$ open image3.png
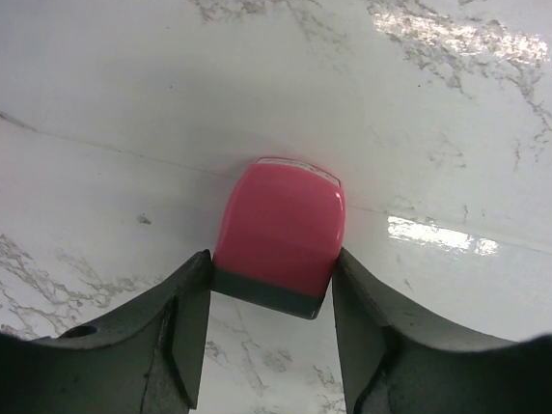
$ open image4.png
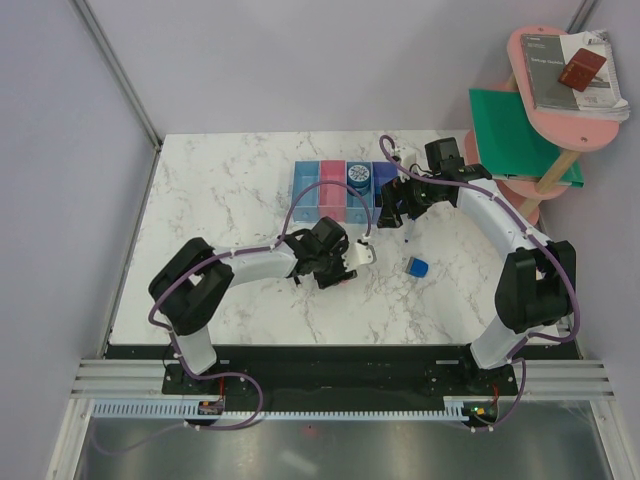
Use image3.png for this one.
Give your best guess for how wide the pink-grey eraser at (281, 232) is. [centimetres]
Roughly 4.2 cm

